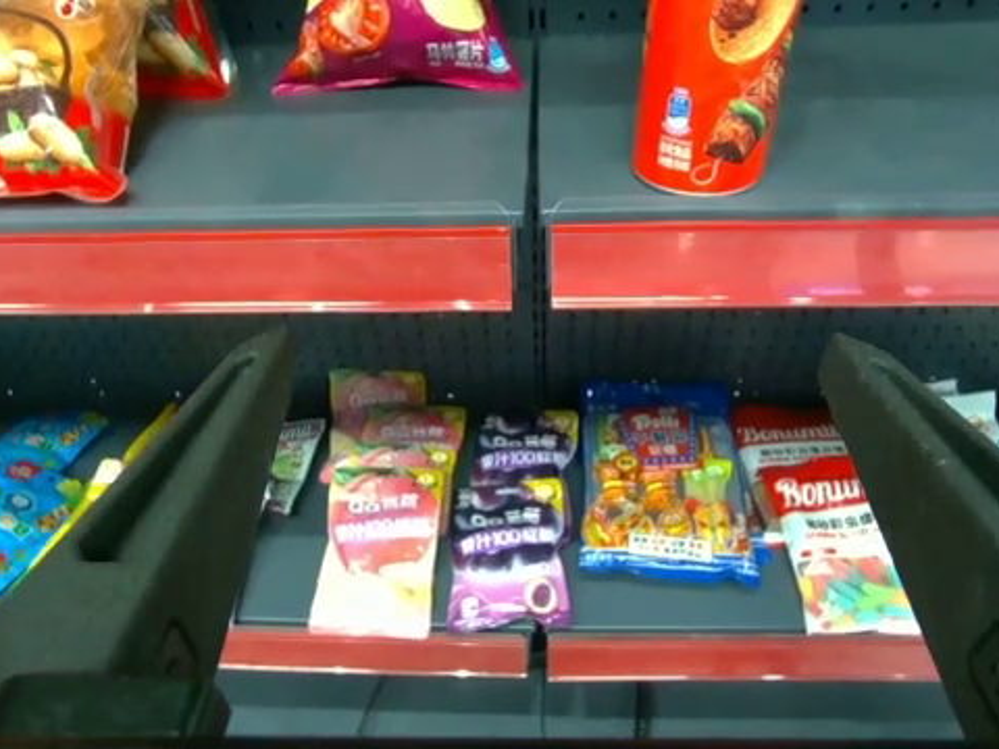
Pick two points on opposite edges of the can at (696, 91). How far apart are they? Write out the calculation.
Real span ≈ 6.3 cm
Edges: (639, 85), (778, 101)
Span in the image = √((778 − 639)² + (101 − 85)²) = 140 px
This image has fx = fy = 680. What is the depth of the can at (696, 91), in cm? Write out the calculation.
Depth = focal length × real span / span in the image = 680 × 6.3 / 140 = 30.6 cm
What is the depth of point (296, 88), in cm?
46.7
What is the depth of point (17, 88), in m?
0.341
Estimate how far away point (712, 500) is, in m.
0.657
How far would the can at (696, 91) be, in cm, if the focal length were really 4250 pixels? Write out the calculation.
Depth = focal length × real span / span in the image = 4250 × 6.3 / 140 = 191.2 cm
